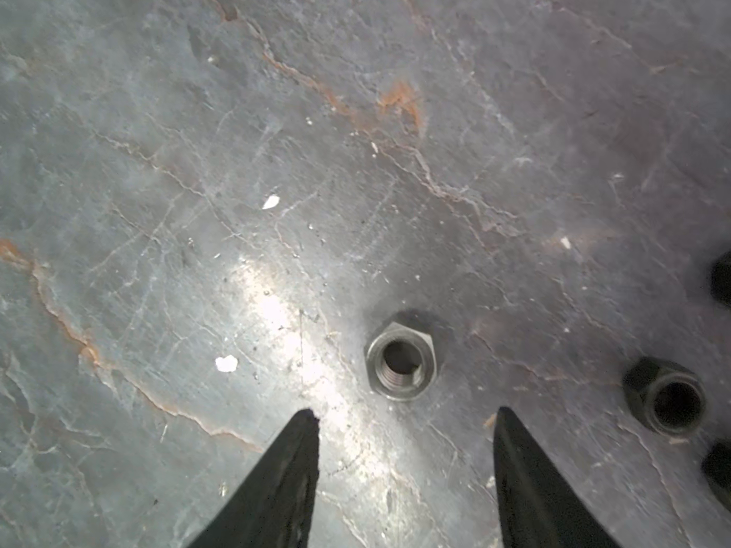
Please indicate whether the black nut located at (x=664, y=390) is to the left or right of the robot's gripper in the image.
right
With the silver nut located at (x=401, y=364) as the goal, is the required motion of the black nut located at (x=664, y=390) to the left or to the right in the image?
left
